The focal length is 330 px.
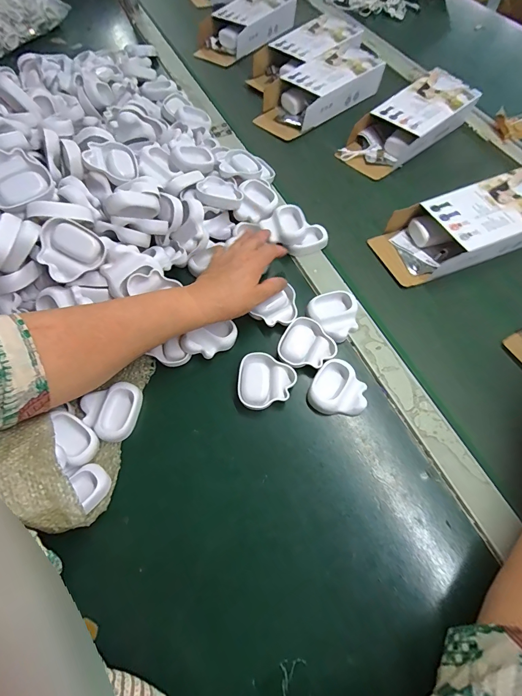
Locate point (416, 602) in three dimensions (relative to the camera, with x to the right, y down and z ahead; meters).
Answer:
(0.136, 0.222, 0.292)

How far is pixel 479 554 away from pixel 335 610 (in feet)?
0.461

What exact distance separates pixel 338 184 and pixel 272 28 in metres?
0.459

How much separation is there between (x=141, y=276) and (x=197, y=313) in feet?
0.284

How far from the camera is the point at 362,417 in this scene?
36.4 centimetres

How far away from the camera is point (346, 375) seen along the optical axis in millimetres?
369

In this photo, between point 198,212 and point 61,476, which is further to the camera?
point 198,212

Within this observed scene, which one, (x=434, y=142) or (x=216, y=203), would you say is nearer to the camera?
(x=216, y=203)

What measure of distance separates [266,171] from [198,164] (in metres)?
0.101

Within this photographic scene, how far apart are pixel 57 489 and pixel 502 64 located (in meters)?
1.333

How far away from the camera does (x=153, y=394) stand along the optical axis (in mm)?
376

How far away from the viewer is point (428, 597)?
29.2cm

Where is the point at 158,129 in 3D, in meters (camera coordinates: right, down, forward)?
(-0.154, -0.326, 0.499)

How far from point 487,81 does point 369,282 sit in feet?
3.011

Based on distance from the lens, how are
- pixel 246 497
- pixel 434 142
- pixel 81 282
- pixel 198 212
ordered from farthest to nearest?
pixel 434 142, pixel 198 212, pixel 81 282, pixel 246 497

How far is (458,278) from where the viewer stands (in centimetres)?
43.8

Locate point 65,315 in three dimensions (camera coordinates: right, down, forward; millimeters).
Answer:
(-180, -30, 308)

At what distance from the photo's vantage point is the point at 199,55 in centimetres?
70.4

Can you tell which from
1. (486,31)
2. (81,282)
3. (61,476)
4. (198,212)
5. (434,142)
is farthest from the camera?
(486,31)

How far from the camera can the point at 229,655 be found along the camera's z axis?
271 millimetres

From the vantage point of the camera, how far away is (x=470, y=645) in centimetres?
25.5

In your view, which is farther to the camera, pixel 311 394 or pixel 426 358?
pixel 426 358

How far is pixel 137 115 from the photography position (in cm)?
47.7
